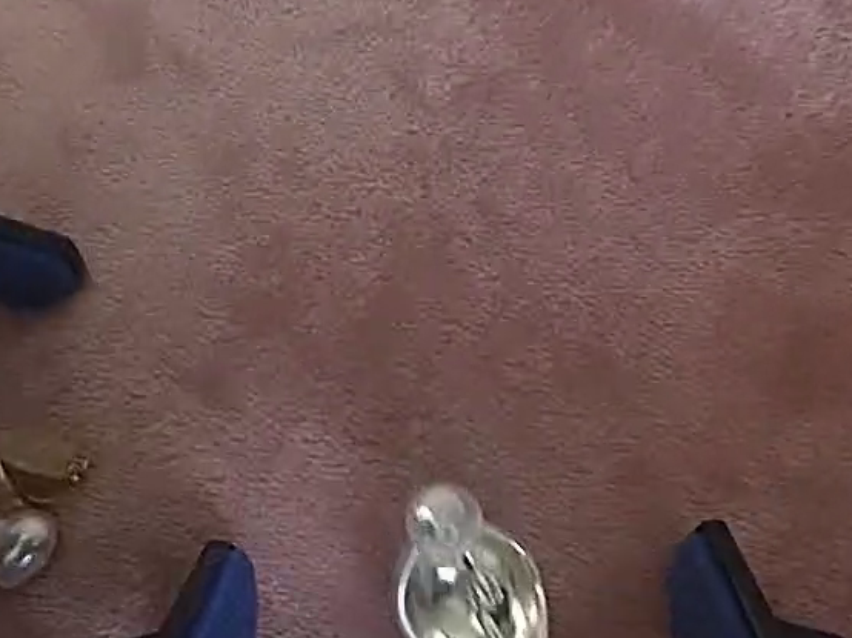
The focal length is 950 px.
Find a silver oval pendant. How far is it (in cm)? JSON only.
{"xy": [469, 589], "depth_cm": 11.0}
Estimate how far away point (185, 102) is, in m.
0.146
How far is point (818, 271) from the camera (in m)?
0.122
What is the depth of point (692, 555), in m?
0.101
